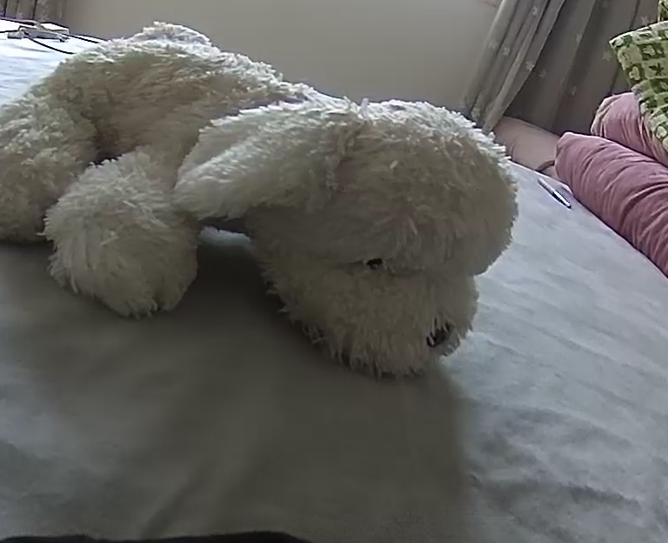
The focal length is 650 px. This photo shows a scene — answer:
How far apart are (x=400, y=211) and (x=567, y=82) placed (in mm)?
2224

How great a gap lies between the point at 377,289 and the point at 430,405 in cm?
5.6

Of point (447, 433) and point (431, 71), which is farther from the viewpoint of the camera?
point (431, 71)

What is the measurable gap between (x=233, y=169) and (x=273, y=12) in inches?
82.90

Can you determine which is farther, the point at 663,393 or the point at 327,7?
the point at 327,7

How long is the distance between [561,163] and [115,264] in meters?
1.13

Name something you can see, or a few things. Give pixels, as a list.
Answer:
- white plush dog [252,207]

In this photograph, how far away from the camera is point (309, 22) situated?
2.17 m

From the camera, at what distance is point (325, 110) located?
0.27 metres

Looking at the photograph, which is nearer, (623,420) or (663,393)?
(623,420)

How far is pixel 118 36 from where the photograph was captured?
2.15 meters

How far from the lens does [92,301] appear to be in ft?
0.83

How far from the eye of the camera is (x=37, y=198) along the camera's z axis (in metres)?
0.27

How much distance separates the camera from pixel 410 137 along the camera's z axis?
268 millimetres

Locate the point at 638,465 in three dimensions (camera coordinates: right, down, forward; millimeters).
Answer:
(165, 90, 305)

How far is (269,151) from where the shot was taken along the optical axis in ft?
0.81

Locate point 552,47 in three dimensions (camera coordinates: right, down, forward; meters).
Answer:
(0.793, -0.810, 2.124)

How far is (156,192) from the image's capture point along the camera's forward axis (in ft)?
0.88
